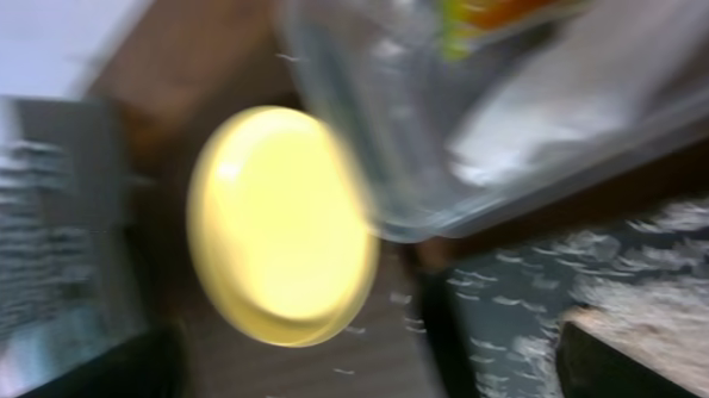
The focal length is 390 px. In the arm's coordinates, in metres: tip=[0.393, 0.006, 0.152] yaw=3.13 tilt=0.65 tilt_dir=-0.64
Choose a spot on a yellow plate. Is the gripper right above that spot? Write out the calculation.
Yellow plate: pixel (284, 242)
Going straight down, the gripper lands at: (505, 258)
Error right in the image ≈ -0.178 m
Error up in the image ≈ -0.004 m
Image right, in the arm's axes = (cos(yaw), sin(yaw)) = (cos(3.13), sin(3.13)) = (-1.000, 0.012)
Image up, in the arm's axes = (-sin(yaw), cos(yaw)) = (-0.012, -1.000)
Move = error right * image right + error up * image up = -0.178 * (-1.000, 0.012) + (-0.004) * (-0.012, -1.000) = (0.178, 0.002) m
New position = tip + move = (0.393, 0.006) + (0.178, 0.002) = (0.571, 0.008) m
Distance to move = sqrt(0.178^2 + 0.002^2) = 0.178 m
Lined up (within 0.02 m)? 0.178 >= 0.02, so no
